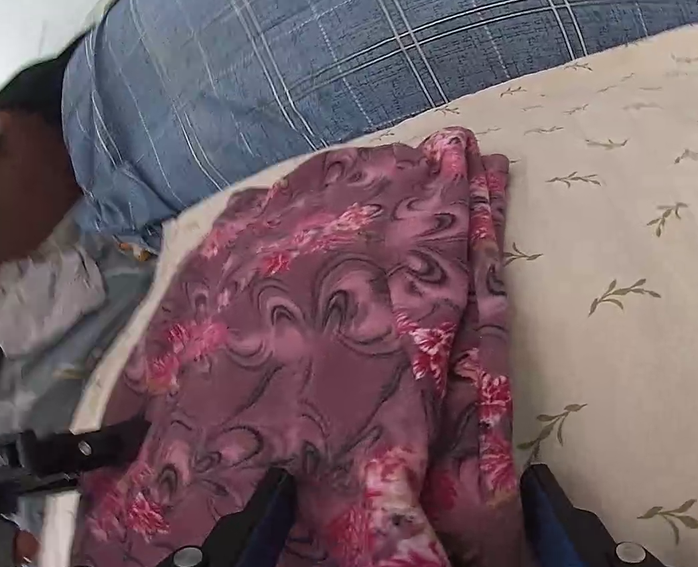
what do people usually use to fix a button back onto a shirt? a needle and thread
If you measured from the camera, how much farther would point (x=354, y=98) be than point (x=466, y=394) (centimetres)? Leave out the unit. 30.0
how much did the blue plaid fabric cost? i can't tell the price of the blue plaid fabric from the photo.
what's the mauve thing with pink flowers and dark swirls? a piece of folded fabric
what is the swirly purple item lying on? it's lying on a cream sheet with a leafy sprig print.
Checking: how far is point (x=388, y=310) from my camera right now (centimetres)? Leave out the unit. 13.1
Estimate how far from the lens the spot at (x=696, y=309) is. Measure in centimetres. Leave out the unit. 9.7
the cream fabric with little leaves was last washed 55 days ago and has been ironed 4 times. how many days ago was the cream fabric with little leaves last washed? 55 days ago
